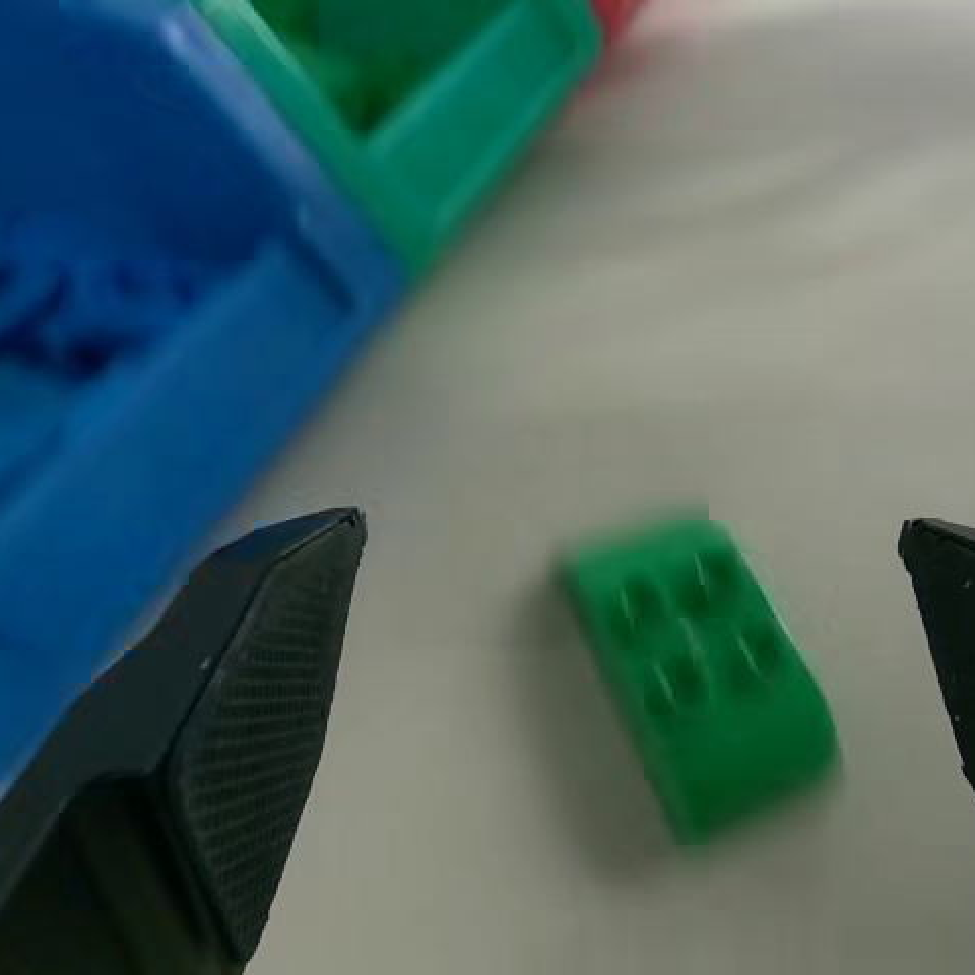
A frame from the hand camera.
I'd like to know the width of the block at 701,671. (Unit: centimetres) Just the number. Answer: 3.4
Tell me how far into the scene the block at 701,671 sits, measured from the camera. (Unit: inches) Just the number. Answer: 5.6
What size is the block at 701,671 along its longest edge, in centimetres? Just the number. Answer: 5.7
